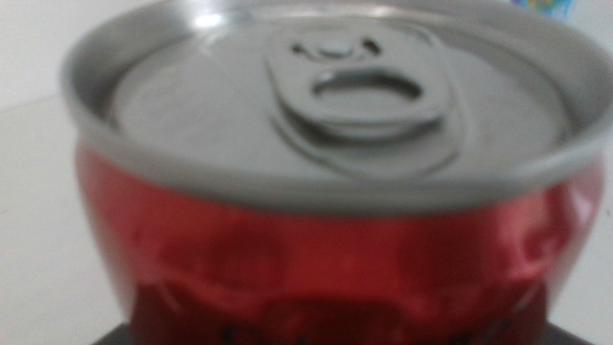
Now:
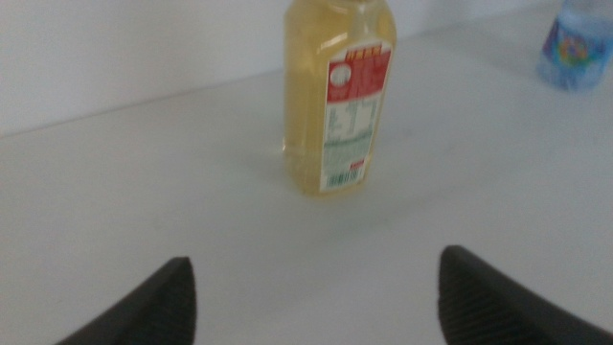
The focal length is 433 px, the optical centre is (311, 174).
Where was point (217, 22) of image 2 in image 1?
out of view
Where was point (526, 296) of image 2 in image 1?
on the gripper
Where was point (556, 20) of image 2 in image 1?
out of view
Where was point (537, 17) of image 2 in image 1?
out of view
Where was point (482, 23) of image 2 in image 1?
out of view
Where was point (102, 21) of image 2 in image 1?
out of view
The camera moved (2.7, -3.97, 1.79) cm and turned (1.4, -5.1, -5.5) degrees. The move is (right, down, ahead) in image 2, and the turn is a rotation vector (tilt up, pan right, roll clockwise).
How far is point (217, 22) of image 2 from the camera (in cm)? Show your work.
Same point in image 1: out of view, so can't triangulate
Depth by eye ≈ 38.9 cm
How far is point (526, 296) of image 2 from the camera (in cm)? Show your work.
Same point in image 1: it moves with the camera, so can't triangulate
Depth by eye ≈ 8.8 cm
